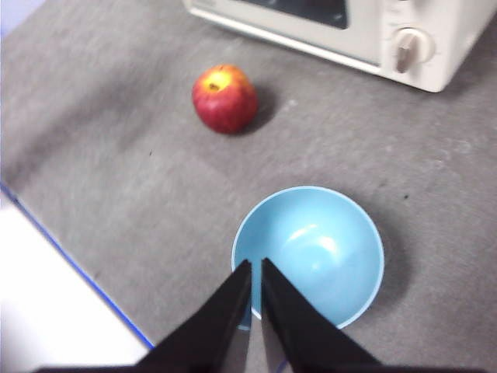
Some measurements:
Would the gripper have to move left or right to meet the apple? -> left
Report fingertip-to-blue bowl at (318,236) range. -> about 21.5cm
what's the forward distance to the apple from the fingertips along the approach axis -> about 28.0cm
In the camera on the hand, the apple is how much up or down from the gripper center line? -> up by 2.8cm
